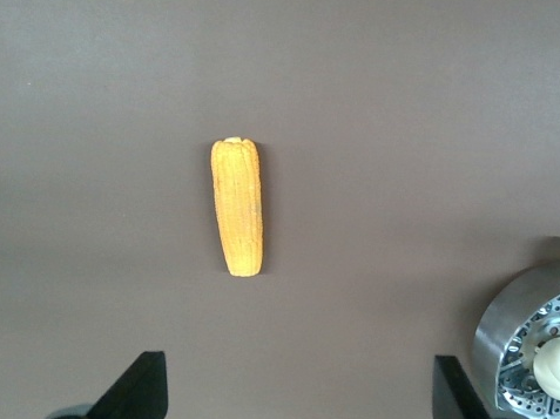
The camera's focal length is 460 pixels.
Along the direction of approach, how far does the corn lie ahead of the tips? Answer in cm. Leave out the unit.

32.6

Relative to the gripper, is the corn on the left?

Yes

